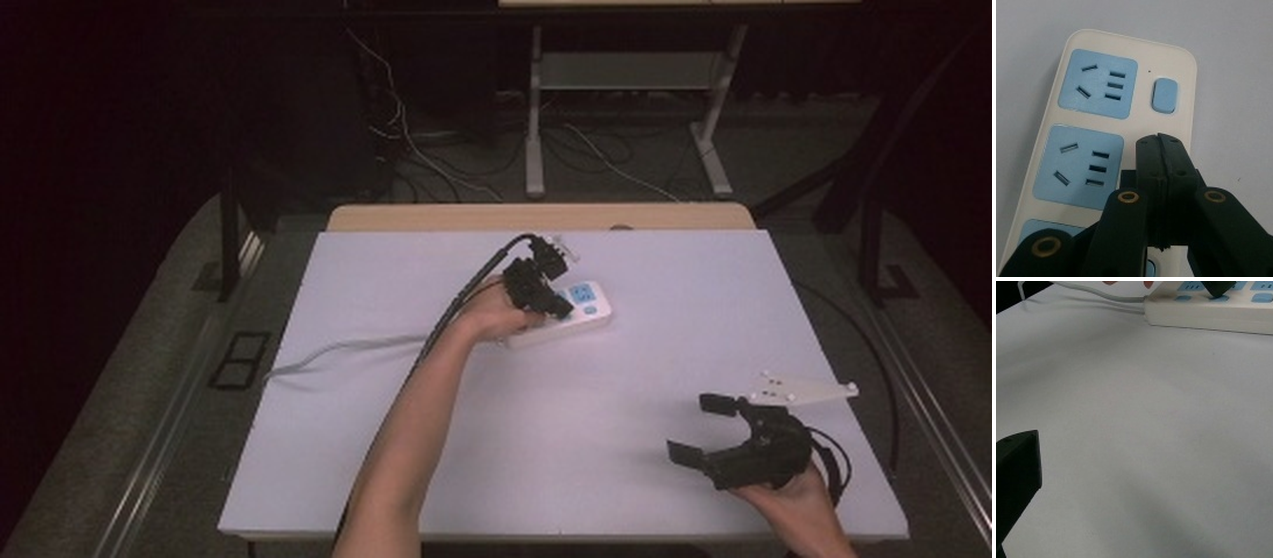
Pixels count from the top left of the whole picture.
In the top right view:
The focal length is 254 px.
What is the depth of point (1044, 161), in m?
0.112
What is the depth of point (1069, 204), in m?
0.108
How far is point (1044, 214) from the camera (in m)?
0.106
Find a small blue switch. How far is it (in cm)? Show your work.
Position in the image: (1165, 94)
Edge pixels: (1154, 94), (1177, 97)
Apparent size = sqrt((1177 - 1154)^2 + (97 - 94)^2) = 23 px
True size ≈ 1.2 cm
Distance from the camera = focal length * true size / apparent size = 254 * 1.2 / 23 = 13.3 cm
